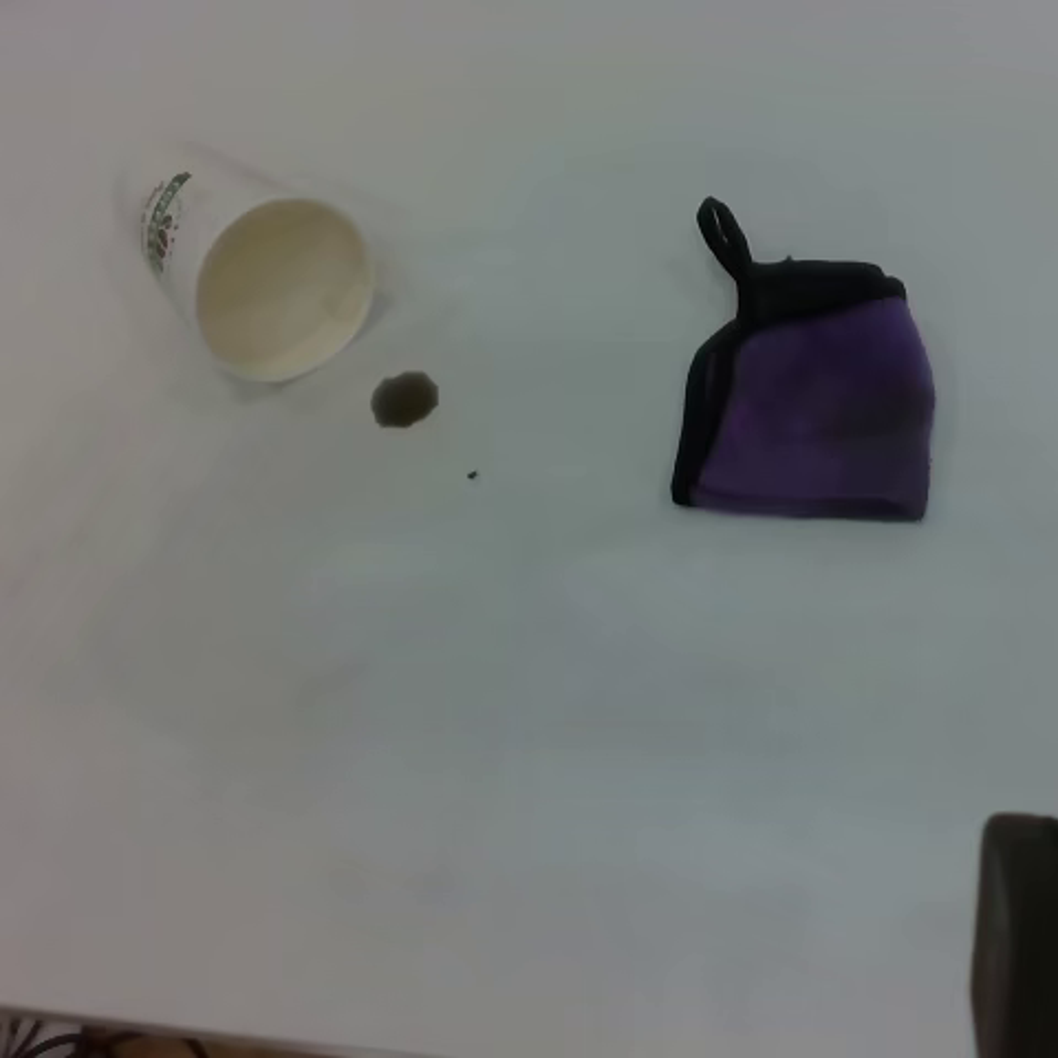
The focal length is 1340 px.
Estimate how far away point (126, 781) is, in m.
0.53
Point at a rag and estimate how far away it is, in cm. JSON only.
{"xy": [816, 408], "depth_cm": 56.9}
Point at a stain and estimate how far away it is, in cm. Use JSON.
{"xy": [404, 400], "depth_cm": 61.6}
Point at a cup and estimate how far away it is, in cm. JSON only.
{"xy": [265, 276], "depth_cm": 63.7}
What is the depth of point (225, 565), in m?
0.58
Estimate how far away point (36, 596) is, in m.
0.58
